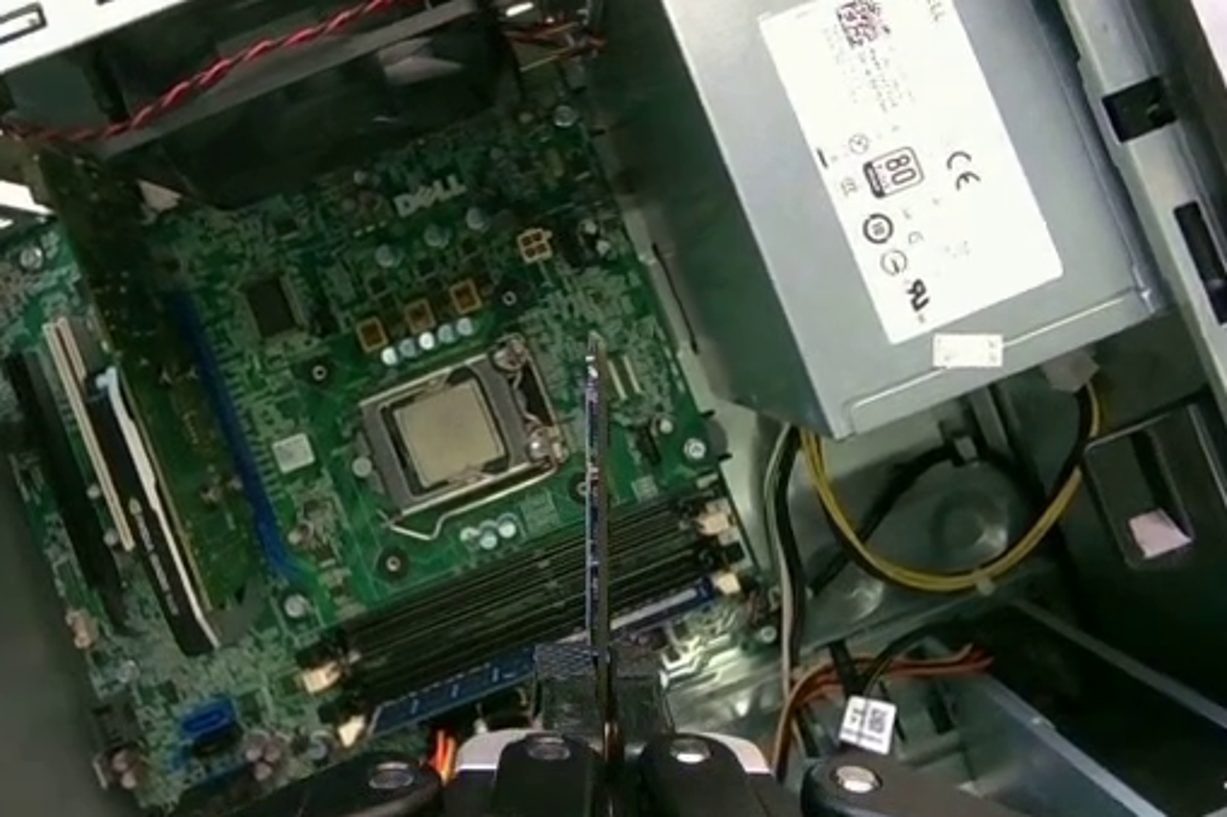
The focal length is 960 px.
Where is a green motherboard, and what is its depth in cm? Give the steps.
Position in the image: (290, 418)
Edges: (29, 515), (656, 306)
Apparent size = sqrt((656 - 29)**2 + (515 - 306)**2) = 661 px
Actual size ~ 24.3 cm
Distance from the camera = focal length * actual size / apparent size = 960 * 24.3 / 661 = 35.3 cm
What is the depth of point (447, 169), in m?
0.35
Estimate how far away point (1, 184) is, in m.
0.30
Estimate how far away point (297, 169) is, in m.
0.30
